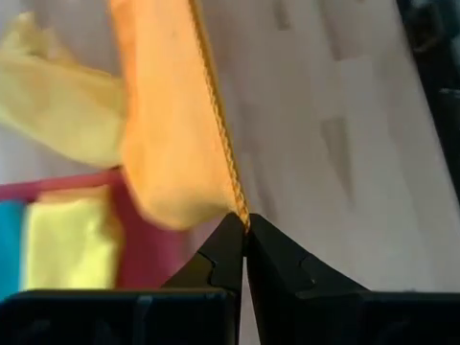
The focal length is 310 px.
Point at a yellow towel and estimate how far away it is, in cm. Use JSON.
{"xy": [53, 99], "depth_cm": 36.2}
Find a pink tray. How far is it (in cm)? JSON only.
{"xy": [155, 245], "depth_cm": 38.0}
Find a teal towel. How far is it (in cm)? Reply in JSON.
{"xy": [2, 215], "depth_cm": 35.7}
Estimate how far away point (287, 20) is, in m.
0.405
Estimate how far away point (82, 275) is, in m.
0.332
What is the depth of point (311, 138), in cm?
38.8
